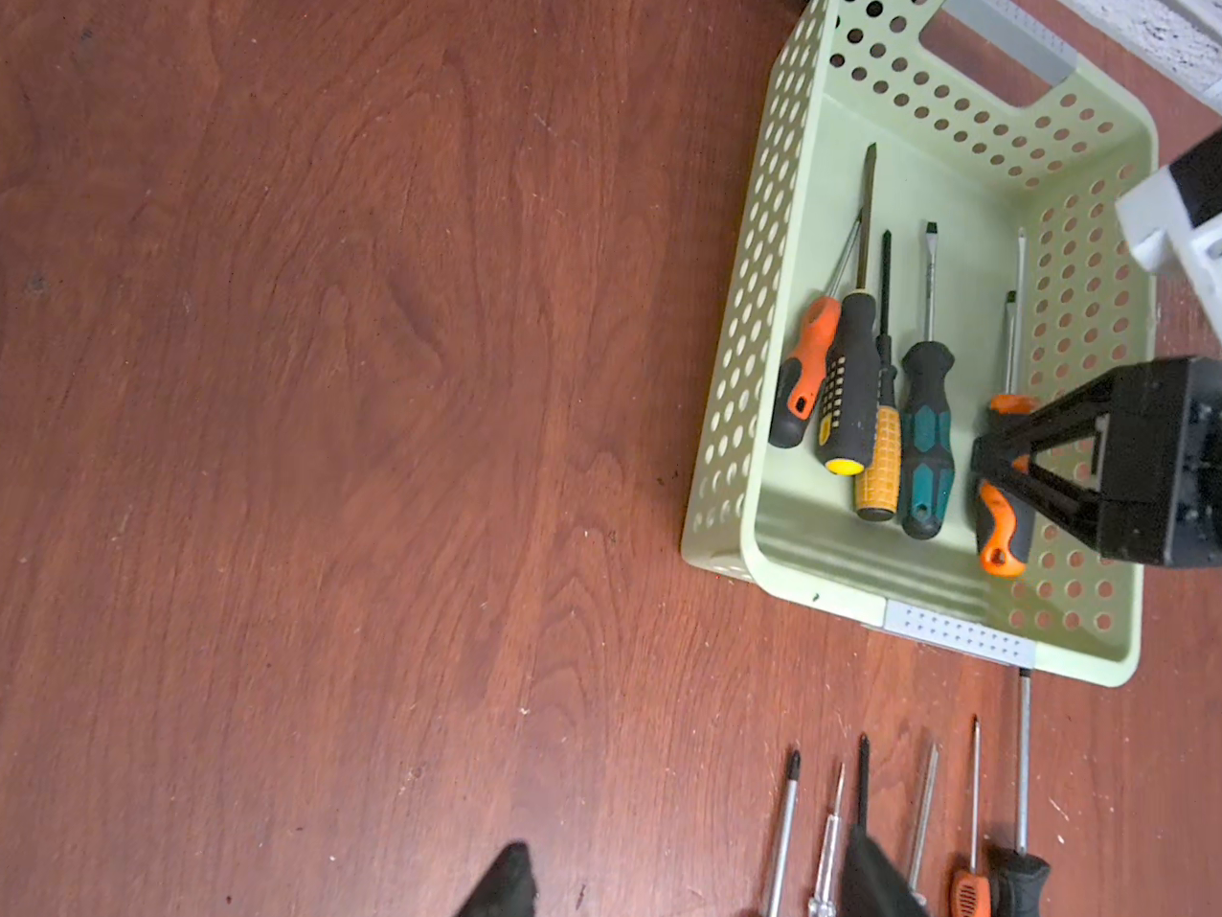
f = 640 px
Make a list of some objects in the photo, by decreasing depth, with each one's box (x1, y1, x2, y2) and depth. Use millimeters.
orange and black screwdriver: [971, 229, 1035, 579], 351 mm
teal and black screwdriver: [900, 222, 955, 540], 337 mm
yellow and black screwdriver: [855, 231, 901, 522], 332 mm
yellow and black screwdriver: [815, 145, 879, 476], 327 mm
orange and black screwdriver: [768, 216, 861, 448], 318 mm

